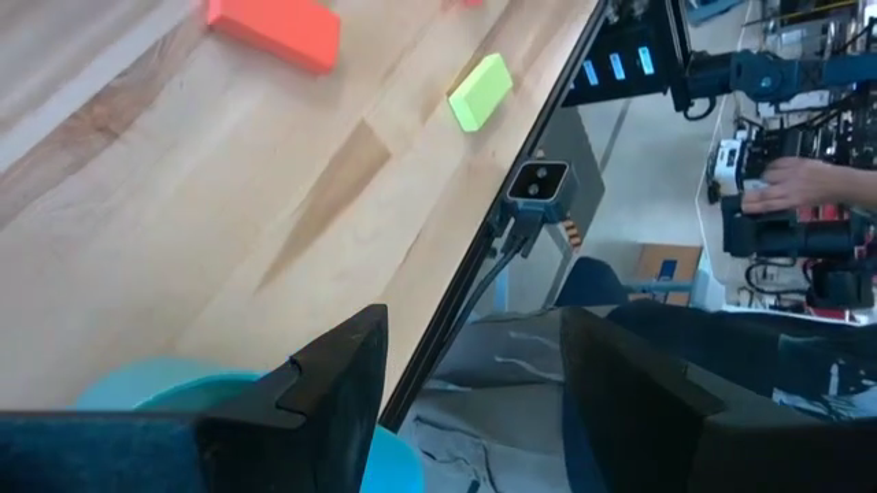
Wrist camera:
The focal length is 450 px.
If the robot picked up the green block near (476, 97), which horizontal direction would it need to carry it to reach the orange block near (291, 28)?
left
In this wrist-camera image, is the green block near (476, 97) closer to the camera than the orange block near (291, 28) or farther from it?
farther
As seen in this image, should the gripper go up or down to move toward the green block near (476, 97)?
up
